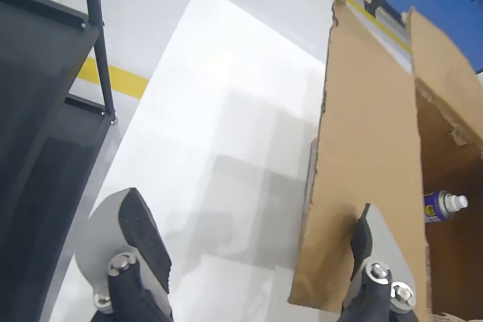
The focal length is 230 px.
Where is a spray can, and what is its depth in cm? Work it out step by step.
Position in the image: (444, 205)
Endpoints: (443, 191), (447, 219)
Span in the image = √((447 − 443)² + (219 − 191)²) = 28 px
Physical span ≈ 4.0 cm
Distance = focal length × physical span / span in the image = 230 × 4.0 / 28 = 32.9 cm
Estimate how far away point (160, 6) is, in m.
0.978
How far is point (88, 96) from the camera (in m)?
0.744
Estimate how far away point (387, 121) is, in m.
0.163
